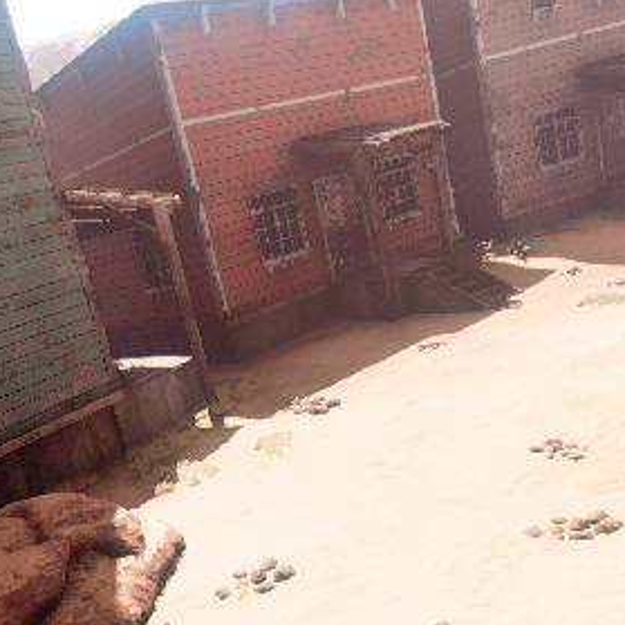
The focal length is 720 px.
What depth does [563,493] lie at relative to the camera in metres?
7.07

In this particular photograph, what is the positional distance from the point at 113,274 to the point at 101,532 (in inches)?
478

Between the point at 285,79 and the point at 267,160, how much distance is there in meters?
1.83

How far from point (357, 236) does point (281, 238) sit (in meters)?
4.98

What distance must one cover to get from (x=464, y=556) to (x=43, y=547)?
3613 millimetres

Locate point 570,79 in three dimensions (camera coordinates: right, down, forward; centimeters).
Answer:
(654, -600, 2212)

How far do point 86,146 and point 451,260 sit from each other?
28.7 ft

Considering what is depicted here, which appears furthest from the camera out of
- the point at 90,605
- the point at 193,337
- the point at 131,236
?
the point at 131,236

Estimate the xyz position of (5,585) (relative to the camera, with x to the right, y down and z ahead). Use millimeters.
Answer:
(-2498, 2231, 5269)

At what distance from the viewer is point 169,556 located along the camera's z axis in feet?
22.4

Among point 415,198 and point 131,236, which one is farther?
point 415,198

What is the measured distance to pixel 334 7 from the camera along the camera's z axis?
57.8 ft

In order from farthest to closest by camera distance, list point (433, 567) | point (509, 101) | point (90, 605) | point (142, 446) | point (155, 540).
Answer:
point (509, 101) > point (142, 446) > point (155, 540) > point (433, 567) > point (90, 605)

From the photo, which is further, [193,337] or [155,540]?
[193,337]

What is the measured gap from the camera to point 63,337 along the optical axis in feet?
33.4

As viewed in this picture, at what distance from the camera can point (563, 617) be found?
16.0 feet

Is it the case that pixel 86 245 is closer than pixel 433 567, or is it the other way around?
pixel 433 567

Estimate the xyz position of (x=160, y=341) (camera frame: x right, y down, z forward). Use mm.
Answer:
(-3808, 749, 17345)

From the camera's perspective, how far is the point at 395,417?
10002 millimetres

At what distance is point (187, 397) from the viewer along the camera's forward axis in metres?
12.1

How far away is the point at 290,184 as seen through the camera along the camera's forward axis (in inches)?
647

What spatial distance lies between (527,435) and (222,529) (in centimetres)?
360

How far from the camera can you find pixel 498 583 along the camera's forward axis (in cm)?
559
